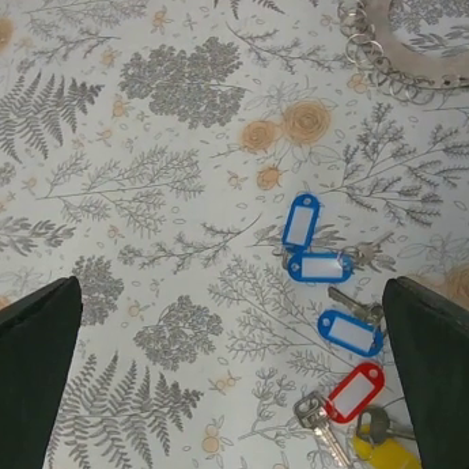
Question: What is the depth of the yellow tag at column 389, row 457 relative to the floral-printed table cover at column 117, row 56, as seen from the camera: closer or farther?
Answer: Closer.

Question: Is the red tag at column 356, row 390 narrow enough for a 4 cm grip? (Y/N)
Answer: Y.

Question: camera fixed. does the red tag at column 356, row 390 move left or right to get centred horizontally?
Answer: Left.

Question: in this photo, which way does the floral-printed table cover at column 117, row 56 have to slide to end up at the yellow tag at column 389, row 457: right or left?
Answer: Right.

Question: Down or up: in the picture, where is the floral-printed table cover at column 117, row 56 compared with the yellow tag at column 389, row 457?
Answer: Up.

Question: Picture-wise, is the red tag at column 356, row 390 up or down from the floral-printed table cover at column 117, row 56?
Answer: Down.

